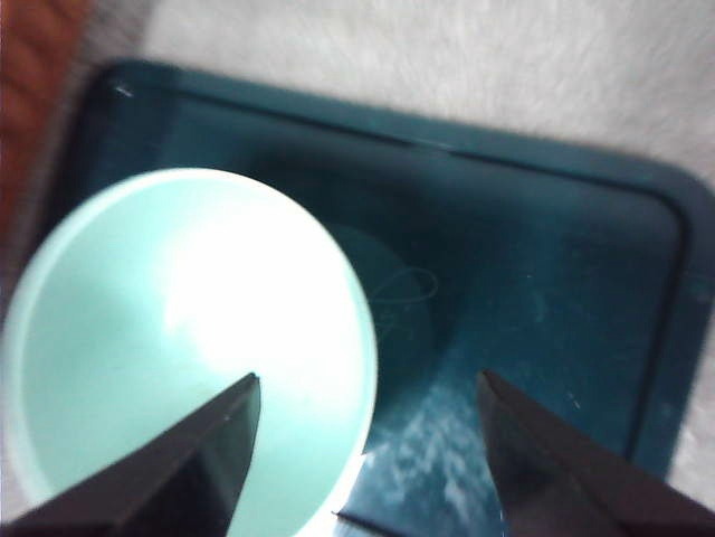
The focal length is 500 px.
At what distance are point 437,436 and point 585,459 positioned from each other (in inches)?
4.17

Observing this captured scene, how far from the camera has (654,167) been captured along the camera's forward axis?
170mm

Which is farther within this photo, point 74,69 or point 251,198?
point 74,69

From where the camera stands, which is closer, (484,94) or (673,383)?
(673,383)

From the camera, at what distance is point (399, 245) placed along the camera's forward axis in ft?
0.627

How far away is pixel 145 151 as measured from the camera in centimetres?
22.0

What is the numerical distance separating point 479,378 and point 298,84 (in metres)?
0.146

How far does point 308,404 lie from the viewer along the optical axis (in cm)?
19.0

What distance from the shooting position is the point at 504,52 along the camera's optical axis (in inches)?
7.54

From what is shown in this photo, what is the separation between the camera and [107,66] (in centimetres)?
22.6

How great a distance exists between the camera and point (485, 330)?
18.1cm

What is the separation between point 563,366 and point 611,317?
23 millimetres

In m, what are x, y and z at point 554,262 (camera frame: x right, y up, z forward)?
(0.066, 0.002, 0.177)

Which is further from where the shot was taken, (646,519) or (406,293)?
(406,293)

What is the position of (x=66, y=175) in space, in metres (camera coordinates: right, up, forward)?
(-0.135, 0.042, 0.229)

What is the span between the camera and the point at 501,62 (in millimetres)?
191

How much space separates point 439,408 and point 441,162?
0.091 metres

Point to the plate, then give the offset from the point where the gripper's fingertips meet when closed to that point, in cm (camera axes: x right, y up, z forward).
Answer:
(201, 324), offset (-6.7, 0.7, 7.9)
